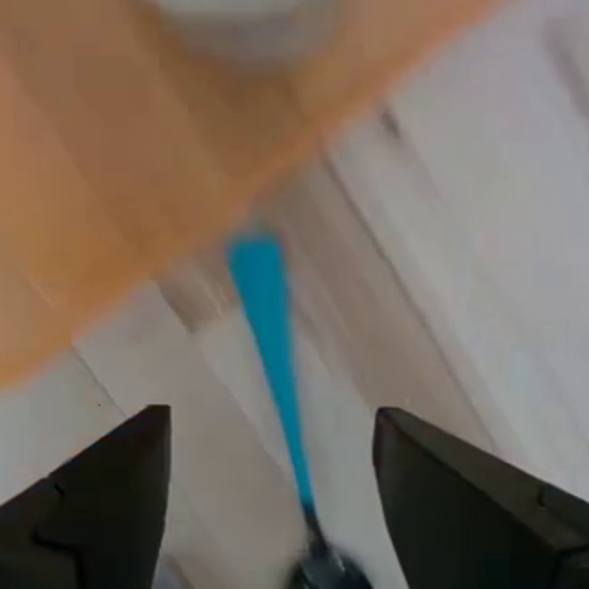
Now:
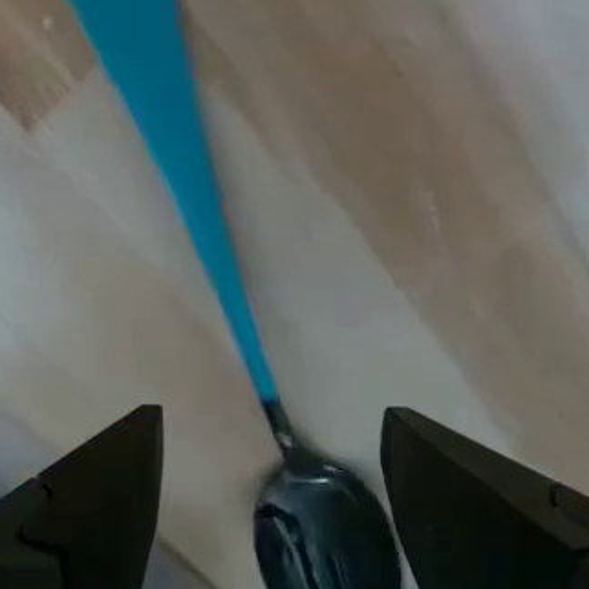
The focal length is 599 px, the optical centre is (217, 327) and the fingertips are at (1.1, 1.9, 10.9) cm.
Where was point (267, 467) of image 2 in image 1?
[296, 557]
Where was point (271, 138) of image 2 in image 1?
[326, 357]
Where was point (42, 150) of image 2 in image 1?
[198, 347]
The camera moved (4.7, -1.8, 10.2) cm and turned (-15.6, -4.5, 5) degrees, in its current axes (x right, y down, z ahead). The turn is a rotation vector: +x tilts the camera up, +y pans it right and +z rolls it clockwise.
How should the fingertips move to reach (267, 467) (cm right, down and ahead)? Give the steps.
In image 1: (296, 557)
Lens distortion: small
With the camera's turn undone = (296, 557) rotated by (15.6, 4.5, -5) degrees = (350, 376)
Parallax in y = 376 − 467 = -91 px
Pixels from centre = 376 − 327 = 49 px
Depth = (focal length × move down − pixels from centre × move ahead) / parallax = (599 × (-1.8) − 49 × 10.2) / (-91) = (-1078.2 − 499.8) / (-91) = -1578 / (-91) = 17.3 cm
Right of the camera = (x − centre x) × depth / focal length = (267 − 217) × 17.3 / 599 = 1.4 cm
Down from the camera = (y − centre y) × depth / focal length = (467 − 327) × 17.3 / 599 = 4.0 cm
From the fingertips = (right, down, depth) − fingertips = (1.4, 4.0, 17.3) − (1.1, 1.9, 10.9) = (0.3, 2.1, 6.4) cm
Is that point where the fingertips would close? no
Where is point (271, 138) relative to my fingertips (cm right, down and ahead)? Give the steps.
In image 1: (326, 357)
Lens distortion: small
With the camera's turn undone = (326, 357) rotated by (15.6, 4.5, -5) degrees = (374, 178)
Parallax in x = 374 − 271 = 103 px
Pixels from centre = 374 − 217 = 157 px
Depth = (focal length × move right − pixels from centre × move ahead) / parallax = (599 × 4.7 − 157 × 10.2) / 103 = (2815.3 − 1601.4) / 103 = 1213.9 / 103 = 11.8 cm
Right of the camera = (x − centre x) × depth / focal length = (271 − 217) × 11.8 / 599 = 1.1 cm
Down from the camera = (y − centre y) × depth / focal length = (138 − 327) × 11.8 / 599 = -3.7 cm
From the fingertips = (right, down, depth) − fingertips = (1.1, -3.7, 11.8) − (1.1, 1.9, 10.9) = (0.0, -5.6, 0.9) cm
Is that point where the fingertips would close? no
